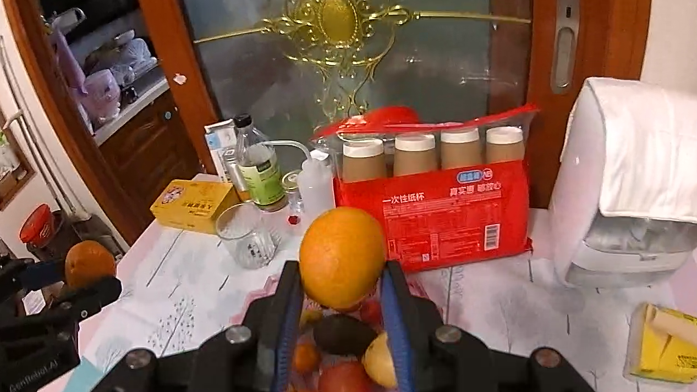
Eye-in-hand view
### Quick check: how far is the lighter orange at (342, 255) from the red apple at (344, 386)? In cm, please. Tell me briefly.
Roughly 29.0 centimetres.

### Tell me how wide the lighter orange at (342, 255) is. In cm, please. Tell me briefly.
Best guess: 3.0 centimetres.

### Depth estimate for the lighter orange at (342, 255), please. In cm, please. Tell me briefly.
10.8 centimetres from the camera.

